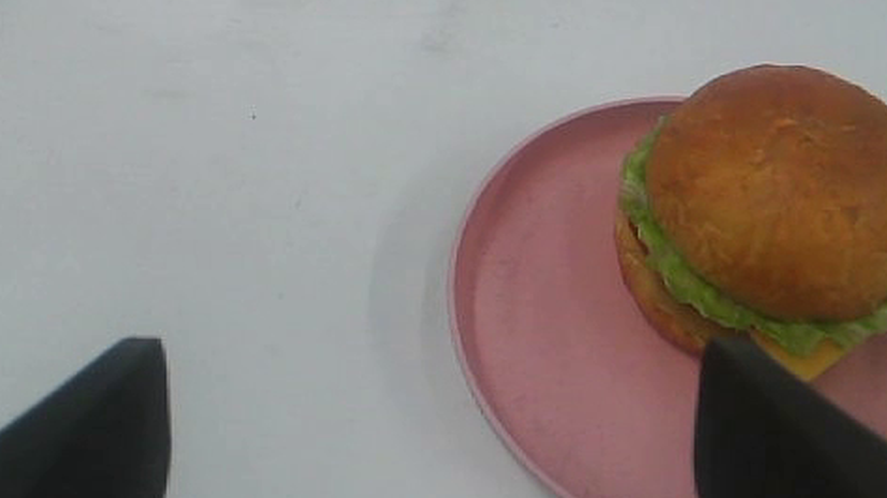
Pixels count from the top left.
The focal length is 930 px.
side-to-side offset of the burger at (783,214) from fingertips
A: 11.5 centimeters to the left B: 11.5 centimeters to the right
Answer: B
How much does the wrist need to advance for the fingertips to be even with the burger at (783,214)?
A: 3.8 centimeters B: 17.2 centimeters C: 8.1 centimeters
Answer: B
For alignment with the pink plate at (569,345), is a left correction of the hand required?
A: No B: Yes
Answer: A
